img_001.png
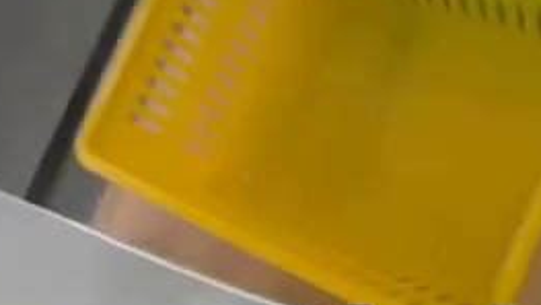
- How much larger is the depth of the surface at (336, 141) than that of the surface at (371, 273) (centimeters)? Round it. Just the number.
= 5
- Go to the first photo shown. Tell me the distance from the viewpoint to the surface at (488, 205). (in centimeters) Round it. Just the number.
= 23
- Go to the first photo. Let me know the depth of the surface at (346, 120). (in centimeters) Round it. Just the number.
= 27
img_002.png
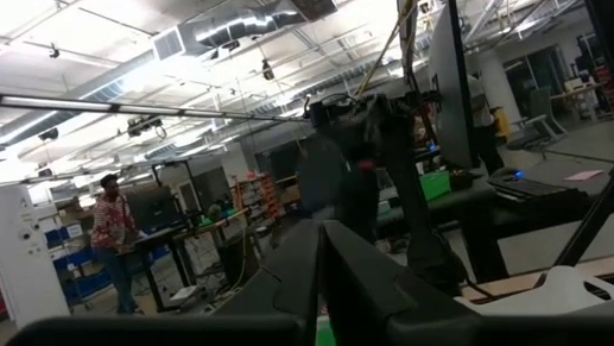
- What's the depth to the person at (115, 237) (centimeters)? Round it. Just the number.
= 401
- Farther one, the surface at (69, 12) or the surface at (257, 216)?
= surface at (257, 216)
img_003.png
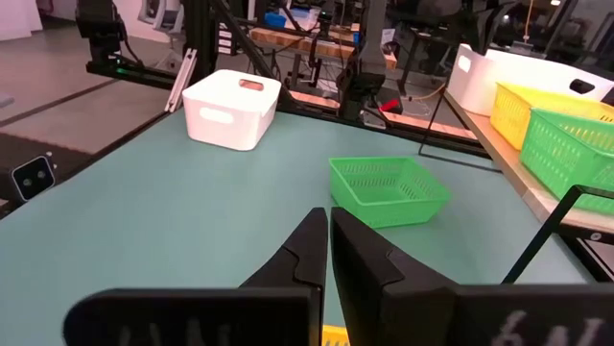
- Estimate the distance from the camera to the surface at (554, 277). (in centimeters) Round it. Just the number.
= 41
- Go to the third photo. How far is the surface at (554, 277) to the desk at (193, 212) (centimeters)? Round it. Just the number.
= 48
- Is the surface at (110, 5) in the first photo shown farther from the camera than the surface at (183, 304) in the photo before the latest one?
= Nope
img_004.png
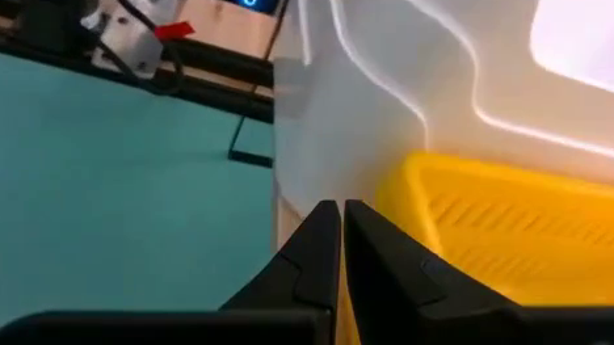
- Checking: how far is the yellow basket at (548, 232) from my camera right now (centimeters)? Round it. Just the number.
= 16
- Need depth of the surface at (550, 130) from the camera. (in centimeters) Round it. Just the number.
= 13
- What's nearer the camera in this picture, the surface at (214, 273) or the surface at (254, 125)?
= surface at (214, 273)
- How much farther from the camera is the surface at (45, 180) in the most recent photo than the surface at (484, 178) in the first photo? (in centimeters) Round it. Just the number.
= 6
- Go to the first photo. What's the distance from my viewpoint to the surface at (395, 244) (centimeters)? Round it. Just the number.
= 25
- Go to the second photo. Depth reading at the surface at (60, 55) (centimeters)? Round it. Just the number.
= 356
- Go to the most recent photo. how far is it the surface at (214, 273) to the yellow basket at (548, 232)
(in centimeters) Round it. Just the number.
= 22
